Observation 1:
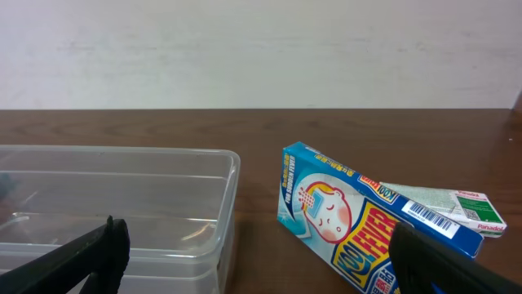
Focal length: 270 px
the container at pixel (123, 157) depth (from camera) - 30.3 cm.
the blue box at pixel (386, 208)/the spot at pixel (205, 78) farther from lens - The spot at pixel (205, 78).
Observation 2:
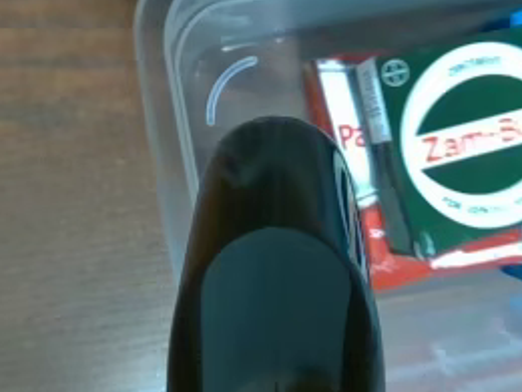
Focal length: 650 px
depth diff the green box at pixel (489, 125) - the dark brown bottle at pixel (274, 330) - 11.9 cm.
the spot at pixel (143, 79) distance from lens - 25.6 cm.
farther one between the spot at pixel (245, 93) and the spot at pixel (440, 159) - The spot at pixel (245, 93).
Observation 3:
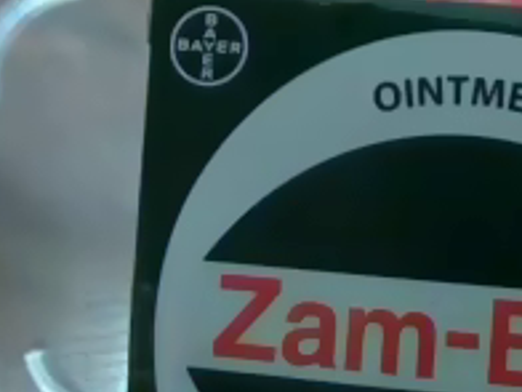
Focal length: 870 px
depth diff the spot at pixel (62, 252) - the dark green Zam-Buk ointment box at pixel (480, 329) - 12.8 cm.
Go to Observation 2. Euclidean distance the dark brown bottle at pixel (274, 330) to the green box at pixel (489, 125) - 14.4 cm.
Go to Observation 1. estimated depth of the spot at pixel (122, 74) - 58.0 cm.
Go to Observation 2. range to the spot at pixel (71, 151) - 25.5 cm.
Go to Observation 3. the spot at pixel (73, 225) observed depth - 20.0 cm.
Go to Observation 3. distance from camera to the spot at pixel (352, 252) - 7.7 cm.
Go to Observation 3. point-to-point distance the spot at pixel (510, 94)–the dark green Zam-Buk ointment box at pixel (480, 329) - 2.1 cm.
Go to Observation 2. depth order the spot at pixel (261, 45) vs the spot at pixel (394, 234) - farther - The spot at pixel (261, 45).
